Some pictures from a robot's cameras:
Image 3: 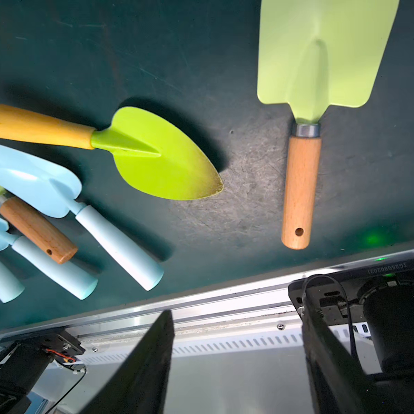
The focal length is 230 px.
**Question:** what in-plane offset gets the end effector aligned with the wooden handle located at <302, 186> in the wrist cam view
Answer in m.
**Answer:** 0.045 meters to the right and 0.017 meters up.

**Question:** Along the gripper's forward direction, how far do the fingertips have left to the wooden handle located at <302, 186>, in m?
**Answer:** Roughly 0.095 meters.

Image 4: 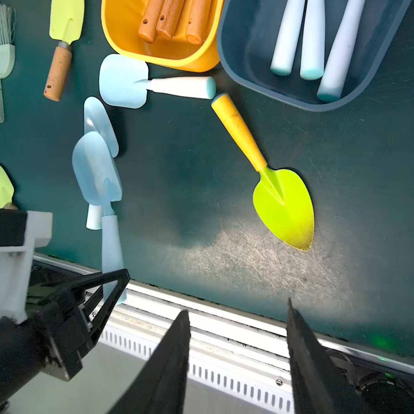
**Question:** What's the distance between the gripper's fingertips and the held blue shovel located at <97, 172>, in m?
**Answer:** Looks like 0.313 meters.

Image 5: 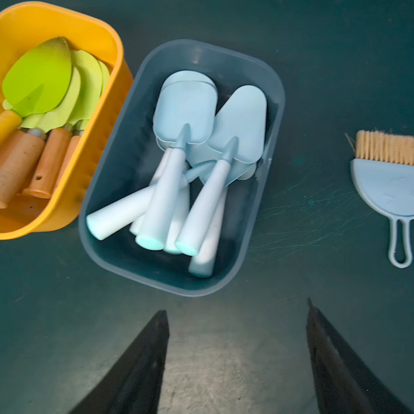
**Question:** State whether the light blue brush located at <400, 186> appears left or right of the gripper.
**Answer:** The answer is right.

